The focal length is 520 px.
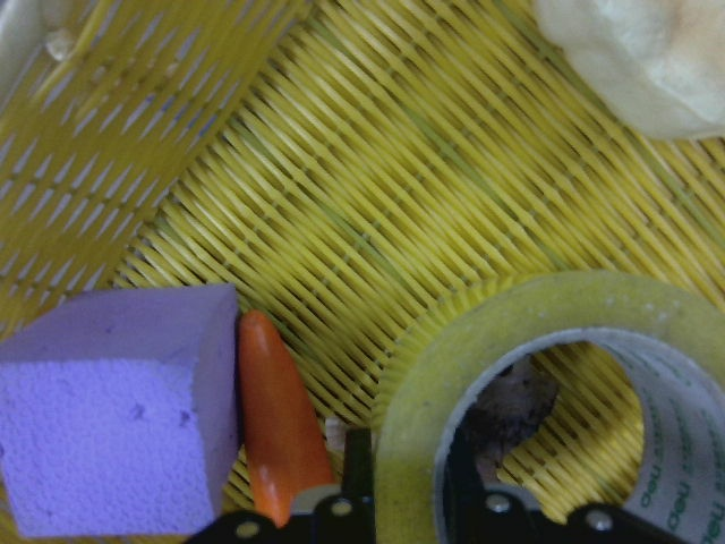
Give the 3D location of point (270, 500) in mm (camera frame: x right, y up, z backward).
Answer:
(-34, -79, -178)

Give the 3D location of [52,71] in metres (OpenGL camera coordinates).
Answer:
(-0.083, 0.051, -0.136)

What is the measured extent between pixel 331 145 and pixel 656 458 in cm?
16.1

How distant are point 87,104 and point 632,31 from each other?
148 mm

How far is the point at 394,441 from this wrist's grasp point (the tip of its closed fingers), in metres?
0.03

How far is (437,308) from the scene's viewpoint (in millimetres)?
162

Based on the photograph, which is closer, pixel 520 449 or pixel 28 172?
pixel 28 172

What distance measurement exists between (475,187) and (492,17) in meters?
0.06

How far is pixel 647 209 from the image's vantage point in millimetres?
181

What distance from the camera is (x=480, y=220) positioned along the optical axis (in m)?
0.19

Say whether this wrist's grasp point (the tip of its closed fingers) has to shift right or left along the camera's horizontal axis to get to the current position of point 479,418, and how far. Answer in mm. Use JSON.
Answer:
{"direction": "right", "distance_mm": 28}

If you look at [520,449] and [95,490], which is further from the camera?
[520,449]

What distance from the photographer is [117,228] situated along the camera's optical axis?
187mm

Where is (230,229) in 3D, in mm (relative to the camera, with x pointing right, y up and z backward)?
(-52, 15, -195)

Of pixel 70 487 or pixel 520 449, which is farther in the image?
pixel 520 449

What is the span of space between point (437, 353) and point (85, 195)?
4.84 inches

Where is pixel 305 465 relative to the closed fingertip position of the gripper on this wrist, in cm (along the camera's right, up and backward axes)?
(-3.3, -0.9, -2.4)

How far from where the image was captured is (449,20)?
173 millimetres

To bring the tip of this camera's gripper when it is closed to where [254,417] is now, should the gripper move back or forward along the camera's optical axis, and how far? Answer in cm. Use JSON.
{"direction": "forward", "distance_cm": 2.4}

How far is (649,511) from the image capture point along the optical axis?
0.18 m

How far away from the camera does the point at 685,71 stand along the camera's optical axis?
0.440 feet

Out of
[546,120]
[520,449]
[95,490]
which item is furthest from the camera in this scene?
[520,449]

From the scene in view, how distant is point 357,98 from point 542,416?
0.13 m

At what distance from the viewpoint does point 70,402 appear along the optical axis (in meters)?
0.14

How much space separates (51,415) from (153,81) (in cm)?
10.0

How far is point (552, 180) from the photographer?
0.18 meters

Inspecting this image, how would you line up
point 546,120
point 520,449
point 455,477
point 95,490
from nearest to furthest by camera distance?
point 455,477
point 95,490
point 546,120
point 520,449
